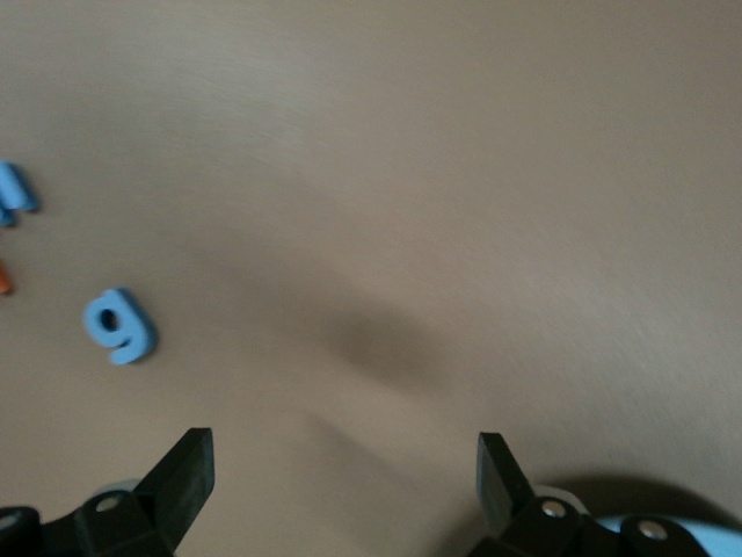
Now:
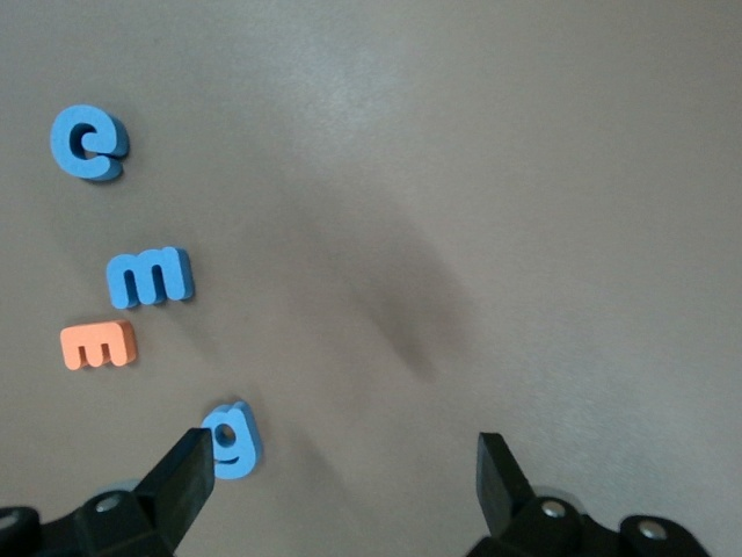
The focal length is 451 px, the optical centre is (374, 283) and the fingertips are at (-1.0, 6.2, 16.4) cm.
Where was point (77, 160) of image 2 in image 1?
out of view
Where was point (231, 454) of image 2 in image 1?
[120, 337]
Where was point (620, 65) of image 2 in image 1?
out of view
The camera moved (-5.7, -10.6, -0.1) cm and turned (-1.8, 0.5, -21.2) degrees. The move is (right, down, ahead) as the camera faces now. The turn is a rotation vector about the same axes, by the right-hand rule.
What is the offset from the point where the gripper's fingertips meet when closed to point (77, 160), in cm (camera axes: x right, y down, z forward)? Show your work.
Same point in image 1: out of view, so can't triangulate
Estimated depth ~ 19.9 cm
Right of the camera ~ -13.3 cm
Down from the camera ~ -5.5 cm
From the fingertips = (right, down, depth) - fingertips = (-13.3, -5.5, 19.9) - (-1.0, 6.2, 16.4) = (-12.3, -11.7, 3.5) cm
If I closed now, would that point be between the fingertips? no
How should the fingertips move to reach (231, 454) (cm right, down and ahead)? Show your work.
Same point in image 1: (120, 337)
Lens distortion: small
Corrected for the turn = (120, 337) rotated by (1.8, -0.5, 21.2) degrees = (115, 227)
Parallax in y = 227 - 454 = -227 px
Pixels from centre = 227 - 283 = -56 px
Depth = (focal length * move down - pixels from centre * move ahead) / parallax = (451 * (-10.6) - (-56) * (-0.1)) / (-227) = (-4780.6 - 5.6) / (-227) = -4786.2 / (-227) = 21.1 cm
Right of the camera = (x - centre x) * depth / focal length = (231 - 374) * 21.1 / 451 = -6.7 cm
Down from the camera = (y - centre y) * depth / focal length = (454 - 283) * 21.1 / 451 = 8.0 cm
From the fingertips = (right, down, depth) - fingertips = (-6.7, 8.0, 21.1) - (-1.0, 6.2, 16.4) = (-5.7, 1.8, 4.7) cm
If I closed now, would that point be between the fingertips? no
